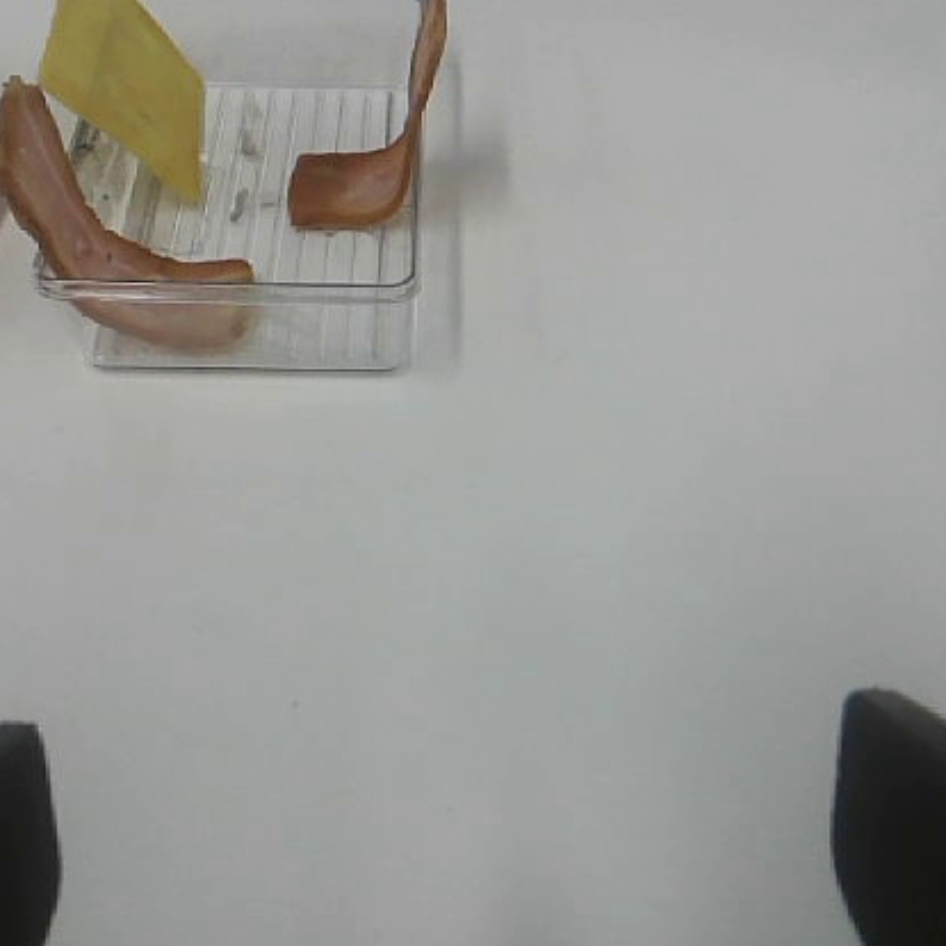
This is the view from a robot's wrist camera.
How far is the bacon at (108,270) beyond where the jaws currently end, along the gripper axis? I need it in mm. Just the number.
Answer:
306
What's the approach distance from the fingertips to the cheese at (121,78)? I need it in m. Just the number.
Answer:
0.383
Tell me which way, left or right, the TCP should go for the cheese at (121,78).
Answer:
left
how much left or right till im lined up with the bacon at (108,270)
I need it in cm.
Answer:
10.7 to the left
